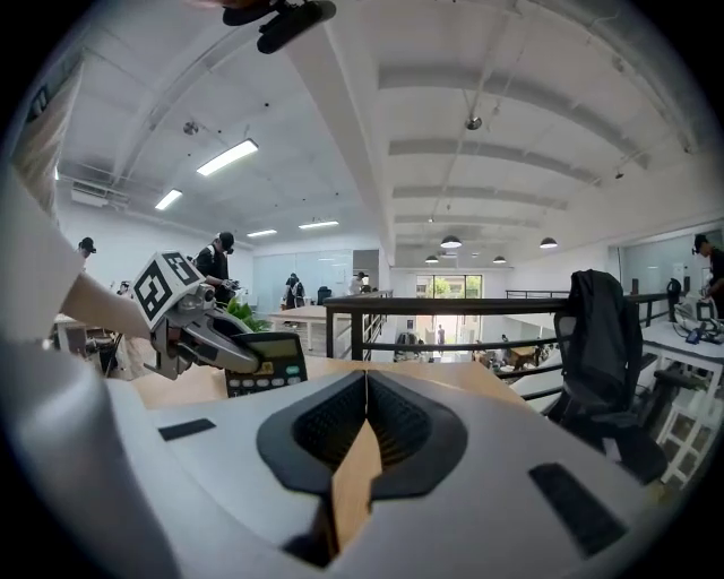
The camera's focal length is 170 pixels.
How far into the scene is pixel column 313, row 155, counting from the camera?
2.91 metres.
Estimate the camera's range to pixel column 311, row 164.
3.18 metres.
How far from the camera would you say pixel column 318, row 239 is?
6.15 metres.
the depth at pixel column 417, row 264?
6.87 metres.
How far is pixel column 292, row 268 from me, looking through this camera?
6.29 metres.
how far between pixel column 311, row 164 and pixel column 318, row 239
3.15 metres.
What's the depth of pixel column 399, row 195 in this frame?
4.24 metres.
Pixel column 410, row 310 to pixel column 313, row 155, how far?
3.73 metres.
